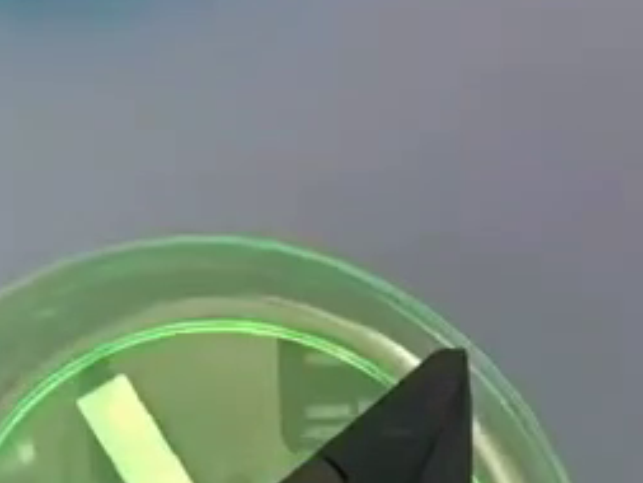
(1) Find the distance between point (280, 397) and the camera.
Solution: 18.9cm
(2) What's the depth of point (364, 52) in this frame?
Solution: 18.9cm
(3) Between point (49, 354) and point (611, 285), what's the distance?
Solution: 12.7cm
(4) Please determine how far apart point (392, 123) and point (280, 397) are.
Solution: 6.7cm
(5) i need the depth for point (392, 123)
Solution: 18.7cm
